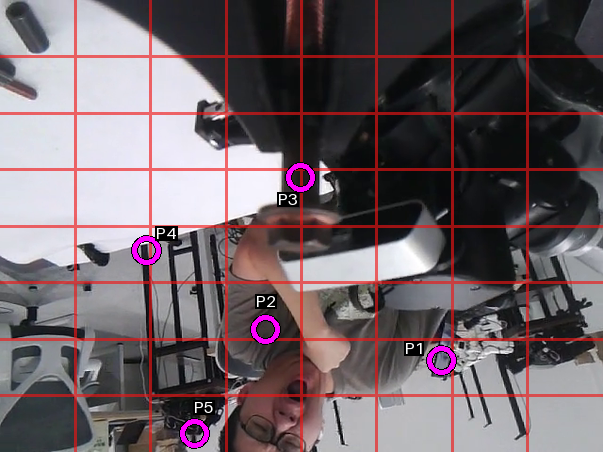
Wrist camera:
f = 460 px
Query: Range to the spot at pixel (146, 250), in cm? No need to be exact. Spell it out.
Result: Two hundred forty-three centimetres
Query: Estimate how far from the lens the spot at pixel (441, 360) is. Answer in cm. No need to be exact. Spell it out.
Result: Two hundred one centimetres
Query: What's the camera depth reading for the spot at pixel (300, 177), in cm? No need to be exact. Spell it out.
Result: Eleven centimetres
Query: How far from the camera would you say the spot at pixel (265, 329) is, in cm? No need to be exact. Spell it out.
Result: Ninety centimetres
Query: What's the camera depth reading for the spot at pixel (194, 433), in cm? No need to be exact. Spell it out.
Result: One hundred ninety-nine centimetres
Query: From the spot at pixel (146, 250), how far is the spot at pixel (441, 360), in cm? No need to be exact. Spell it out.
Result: One hundred fifty-six centimetres
